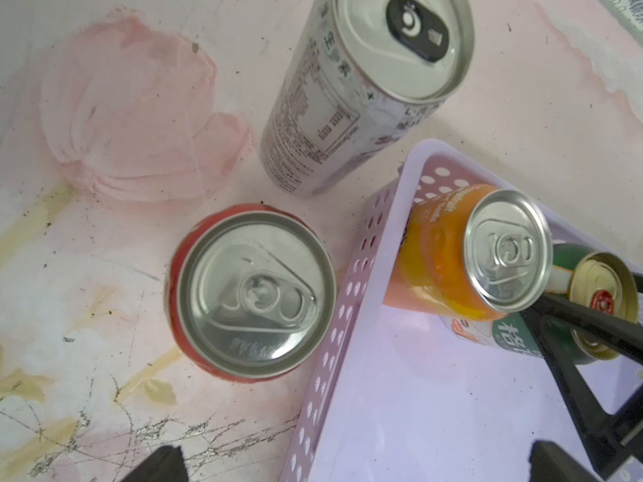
Approaching the slim can at (250, 292) to sweep it apart from the orange can at (475, 252): come at it from the left or right, in camera terms?
A: right
B: left
A

If the orange can at (475, 252) drifted to the left in the image, would it gain clearance from the slim can at (250, 292)?
A: yes
B: no
B

